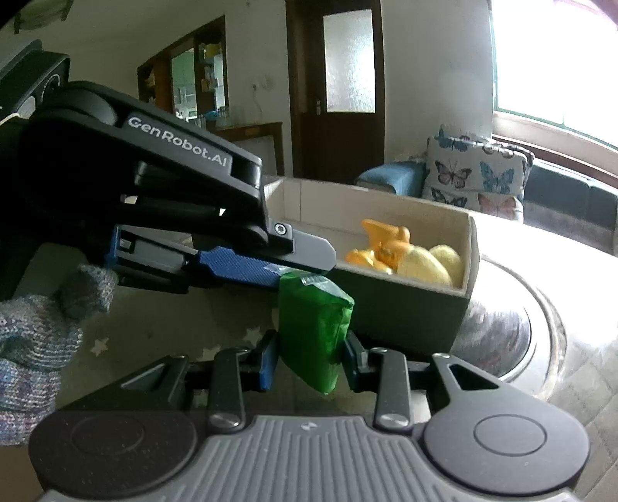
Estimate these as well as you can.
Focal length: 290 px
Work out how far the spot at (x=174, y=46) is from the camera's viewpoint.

~8.6 ft

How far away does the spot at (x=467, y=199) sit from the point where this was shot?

~4.4 ft

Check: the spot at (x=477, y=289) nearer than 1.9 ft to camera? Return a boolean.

true

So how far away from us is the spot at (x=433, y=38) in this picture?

~4.4 ft

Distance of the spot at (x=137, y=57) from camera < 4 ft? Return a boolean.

false

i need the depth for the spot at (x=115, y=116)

~0.2 ft

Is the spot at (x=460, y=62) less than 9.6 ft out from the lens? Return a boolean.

true

